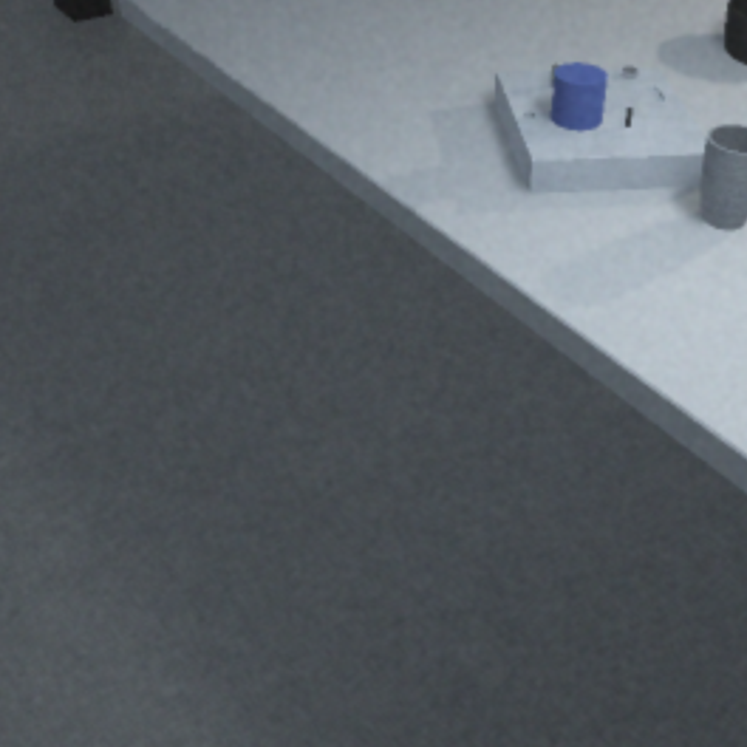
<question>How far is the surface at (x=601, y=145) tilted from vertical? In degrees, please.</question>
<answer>87</answer>
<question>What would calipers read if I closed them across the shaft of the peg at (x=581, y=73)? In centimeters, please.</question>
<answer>4.7</answer>
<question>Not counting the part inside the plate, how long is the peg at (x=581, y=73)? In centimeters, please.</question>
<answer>4.4</answer>
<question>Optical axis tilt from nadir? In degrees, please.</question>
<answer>51</answer>
